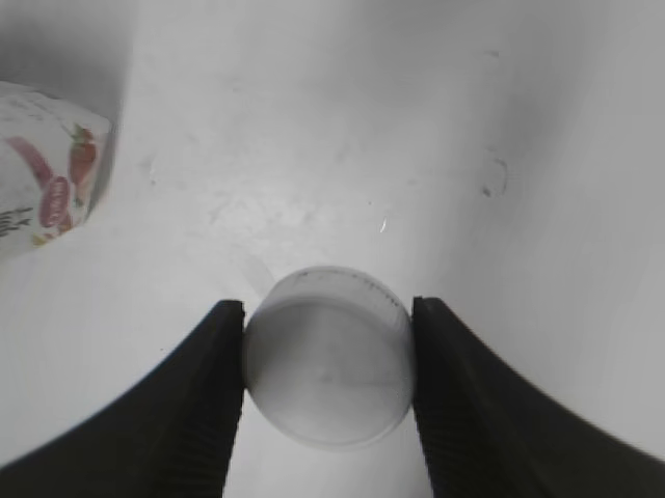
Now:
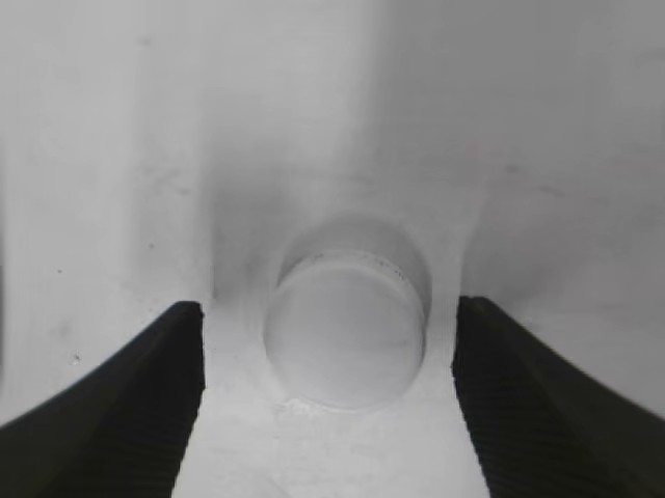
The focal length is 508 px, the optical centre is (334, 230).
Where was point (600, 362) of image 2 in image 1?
[463, 211]
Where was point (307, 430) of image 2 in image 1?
[303, 239]
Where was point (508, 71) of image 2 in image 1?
[439, 50]
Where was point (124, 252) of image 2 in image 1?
[212, 122]
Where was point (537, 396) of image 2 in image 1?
on the gripper
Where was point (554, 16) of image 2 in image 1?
[464, 26]
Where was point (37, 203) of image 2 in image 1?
[163, 85]
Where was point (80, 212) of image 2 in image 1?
[190, 94]
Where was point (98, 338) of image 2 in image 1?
[186, 173]
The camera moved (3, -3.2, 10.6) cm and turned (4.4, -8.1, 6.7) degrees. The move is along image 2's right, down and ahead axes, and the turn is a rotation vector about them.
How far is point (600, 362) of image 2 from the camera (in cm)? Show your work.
In image 1: (463, 211)
Lens distortion: small
Corrected for the turn = (463, 211) rotated by (-4.4, 8.1, -6.7) degrees = (542, 230)
Shift in y = 230 - 362 = -132 px
Pixels from centre = 230 - 230 = 0 px
Depth = (focal length * move down - pixels from centre * move ahead) / shift = (508 * (-3.2) - 0 * 10.6) / (-132) = (-1625.6 - 0) / (-132) = -1625.6 / (-132) = 12.3 cm
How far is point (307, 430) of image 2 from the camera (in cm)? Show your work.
In image 1: (303, 239)
Lens distortion: small
Corrected for the turn = (303, 239) rotated by (-4.4, 8.1, -6.7) degrees = (378, 278)
Shift in y = 278 - 430 = -152 px
Pixels from centre = 278 - 230 = 48 px
Depth = (focal length * move down - pixels from centre * move ahead) / shift = (508 * (-3.2) - 48 * 10.6) / (-152) = (-1625.6 - 508.8) / (-152) = -2134.4 / (-152) = 14.0 cm
